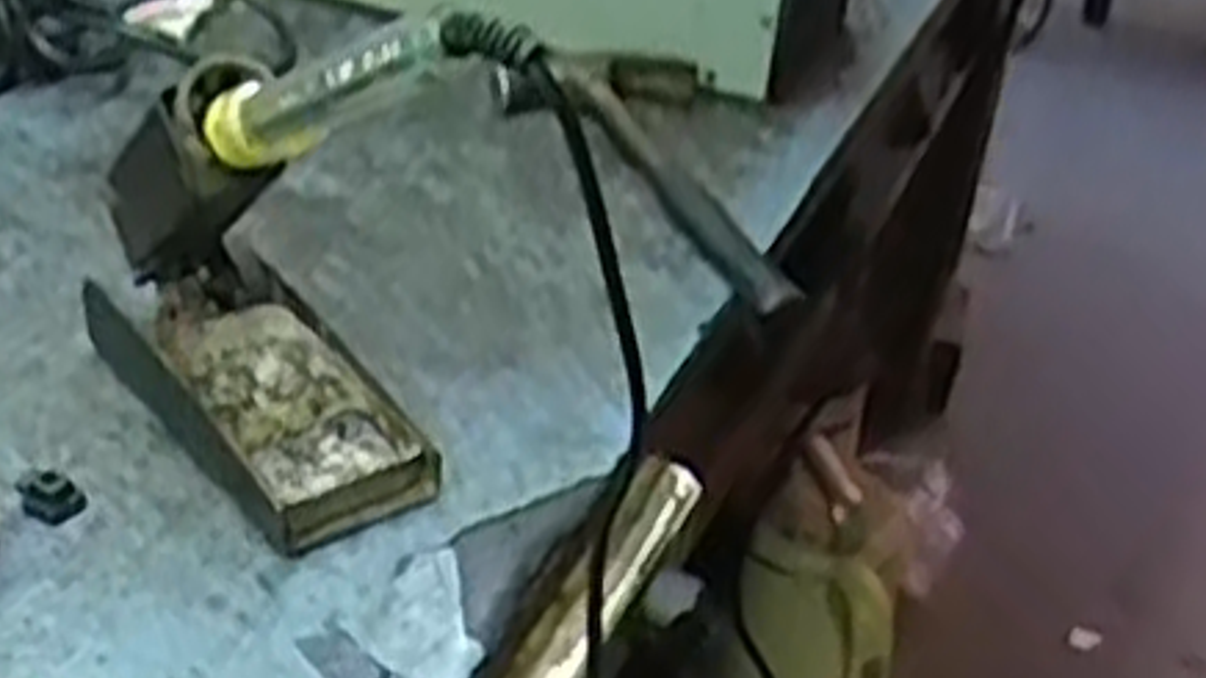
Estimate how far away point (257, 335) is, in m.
0.58
